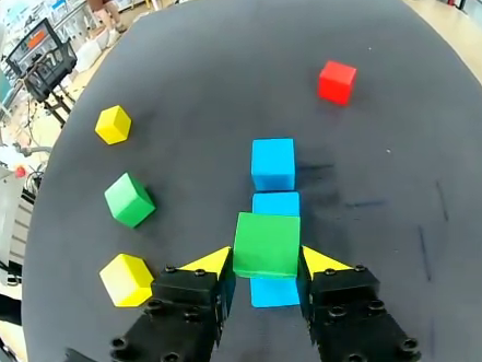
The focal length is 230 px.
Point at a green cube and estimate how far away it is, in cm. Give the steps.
Pixel: (268, 245)
Endpoints: (233, 245), (300, 245)
Apparent size = 300 - 233 = 67 px
Actual size ≈ 3.0 cm
Distance from the camera = focal length * actual size / apparent size = 230 * 3.0 / 67 = 10.3 cm
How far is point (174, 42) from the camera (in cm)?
32.8
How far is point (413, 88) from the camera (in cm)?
23.1
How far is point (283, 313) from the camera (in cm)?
13.6
